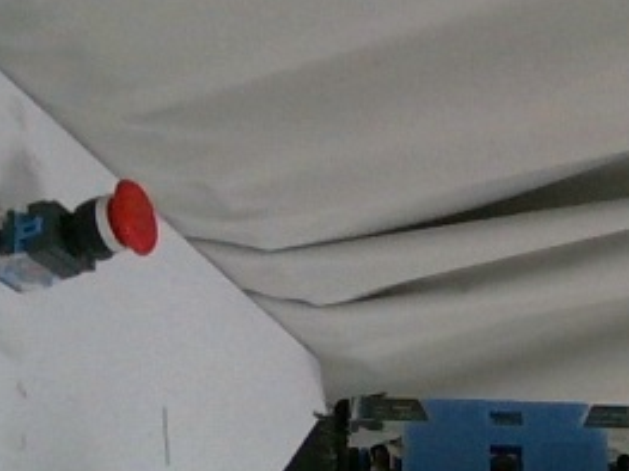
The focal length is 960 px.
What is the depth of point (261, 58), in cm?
50.5
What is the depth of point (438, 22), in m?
0.503
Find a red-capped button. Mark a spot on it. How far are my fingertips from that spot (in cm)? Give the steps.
Where the fingertips would meet: at (483, 422), depth ≈ 10.2 cm
Red-capped button: at (135, 221), depth ≈ 44.9 cm
Forward = object depth − fingertip depth = 44.9 − 10.2 = 34.7 cm
Right of the fingertips ≈ -13.3 cm
Down from the fingertips ≈ -2.1 cm
Straight-line distance = √(forward² + right² + down²) = √(34.7² + (-13.3)² + (-2.1)²) = 37.2 cm
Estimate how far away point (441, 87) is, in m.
0.552
